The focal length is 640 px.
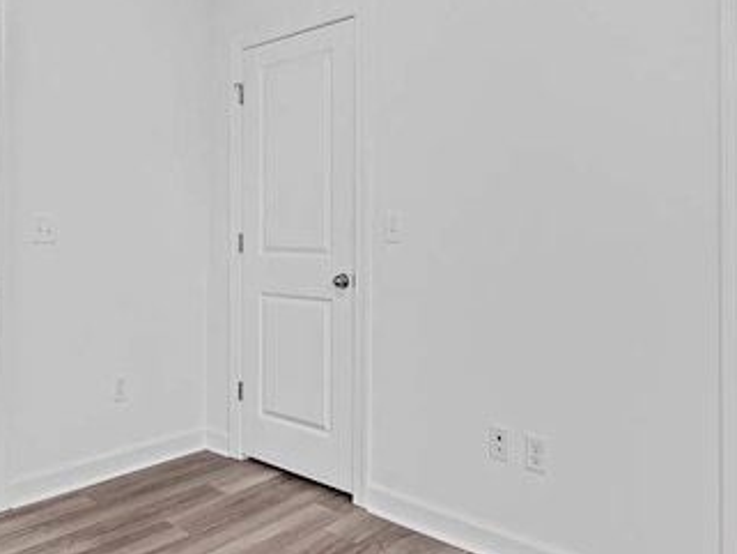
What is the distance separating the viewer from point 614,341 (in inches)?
85.7

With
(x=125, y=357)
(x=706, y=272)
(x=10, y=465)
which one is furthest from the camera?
(x=125, y=357)

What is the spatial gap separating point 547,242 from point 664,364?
1.61ft

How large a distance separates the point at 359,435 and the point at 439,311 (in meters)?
0.65

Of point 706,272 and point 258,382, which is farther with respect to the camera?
point 258,382

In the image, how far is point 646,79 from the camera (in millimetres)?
2098

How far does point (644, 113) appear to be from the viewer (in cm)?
211

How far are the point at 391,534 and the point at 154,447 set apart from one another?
1266 millimetres

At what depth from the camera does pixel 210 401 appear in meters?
3.35

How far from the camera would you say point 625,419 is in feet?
7.09

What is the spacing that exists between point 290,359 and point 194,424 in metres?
0.73

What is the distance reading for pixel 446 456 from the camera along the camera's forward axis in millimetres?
2518

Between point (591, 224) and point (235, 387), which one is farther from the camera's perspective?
point (235, 387)

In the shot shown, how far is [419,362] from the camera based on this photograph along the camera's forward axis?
2.58m

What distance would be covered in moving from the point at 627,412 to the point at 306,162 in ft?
5.26

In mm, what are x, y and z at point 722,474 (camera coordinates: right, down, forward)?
(935, 539, 2006)

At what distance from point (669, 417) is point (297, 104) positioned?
74.4 inches

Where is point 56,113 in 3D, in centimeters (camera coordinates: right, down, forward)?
(-137, -72, 261)

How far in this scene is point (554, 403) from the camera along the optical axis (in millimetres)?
2280

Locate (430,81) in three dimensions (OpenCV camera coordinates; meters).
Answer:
(0.21, -0.74, 2.52)

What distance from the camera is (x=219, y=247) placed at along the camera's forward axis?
3299mm

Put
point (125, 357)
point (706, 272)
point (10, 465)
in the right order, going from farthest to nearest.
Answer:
point (125, 357) > point (10, 465) > point (706, 272)

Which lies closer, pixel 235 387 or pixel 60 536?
pixel 60 536
